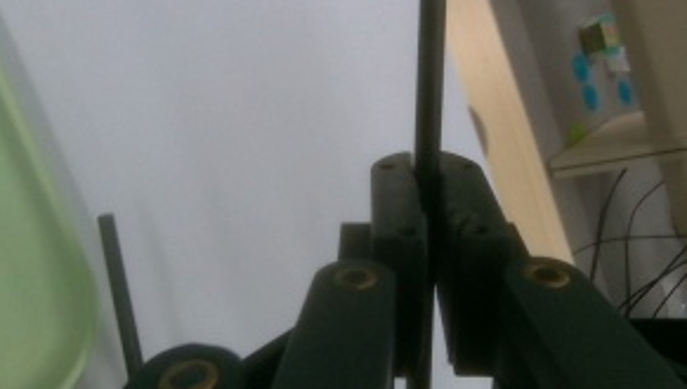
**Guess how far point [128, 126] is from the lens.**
18.9 cm.

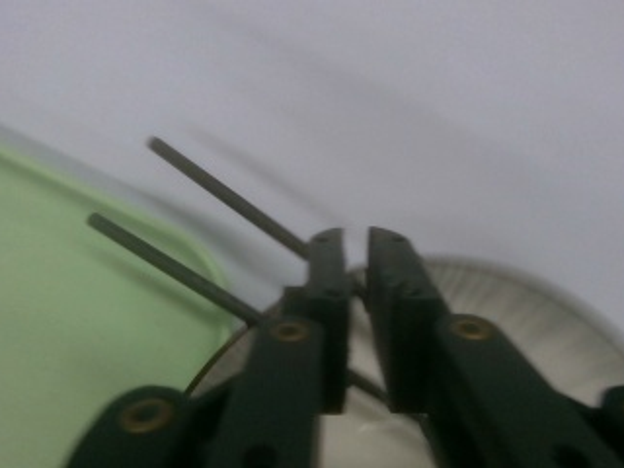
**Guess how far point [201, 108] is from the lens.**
16.6 cm.

